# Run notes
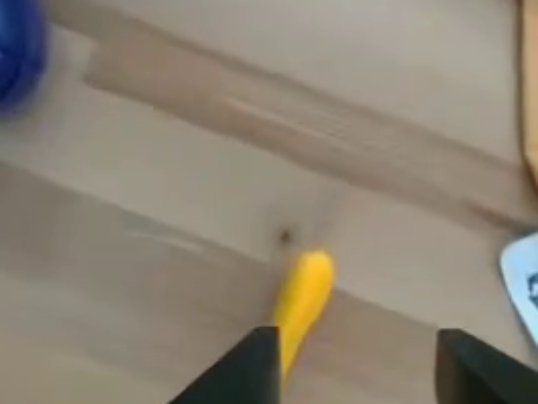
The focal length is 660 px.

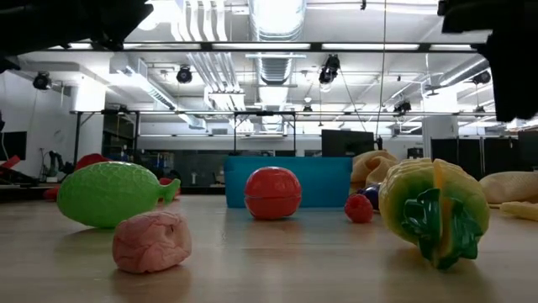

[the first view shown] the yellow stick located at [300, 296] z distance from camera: 19 cm.
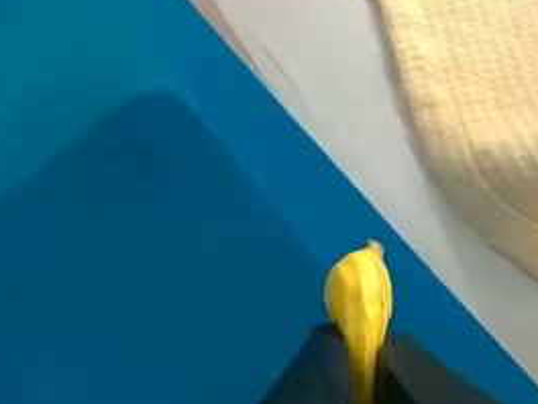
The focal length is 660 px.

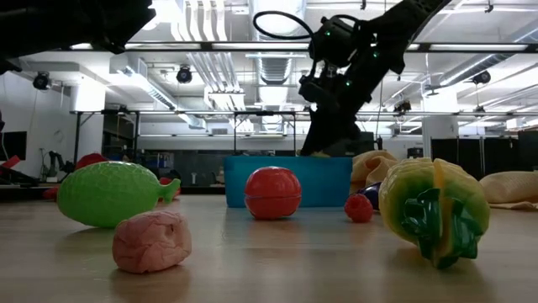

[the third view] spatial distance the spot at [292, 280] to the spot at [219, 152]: 5 cm.
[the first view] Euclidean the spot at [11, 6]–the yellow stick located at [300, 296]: 11 cm.
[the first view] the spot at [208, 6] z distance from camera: 21 cm.
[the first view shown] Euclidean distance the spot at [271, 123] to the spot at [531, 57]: 9 cm.
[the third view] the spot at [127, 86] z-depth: 22 cm.
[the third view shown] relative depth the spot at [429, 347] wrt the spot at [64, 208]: -5 cm.
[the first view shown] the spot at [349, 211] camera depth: 20 cm.
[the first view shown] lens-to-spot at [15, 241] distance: 19 cm.
